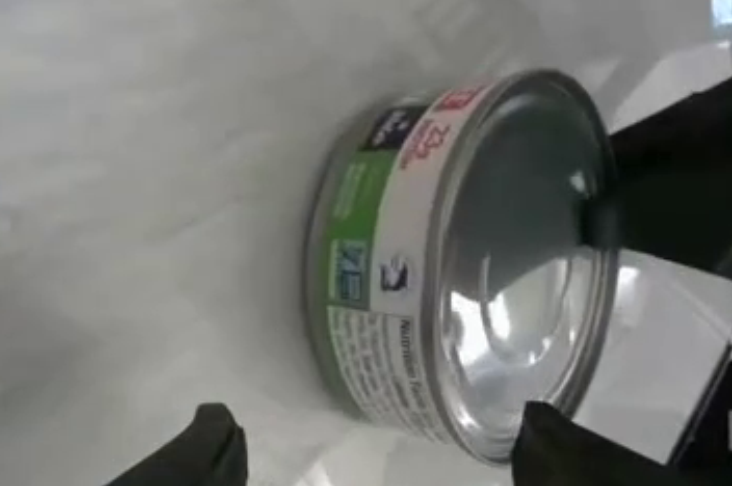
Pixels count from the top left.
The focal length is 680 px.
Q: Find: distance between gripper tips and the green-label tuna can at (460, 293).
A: 38 mm, roughly.
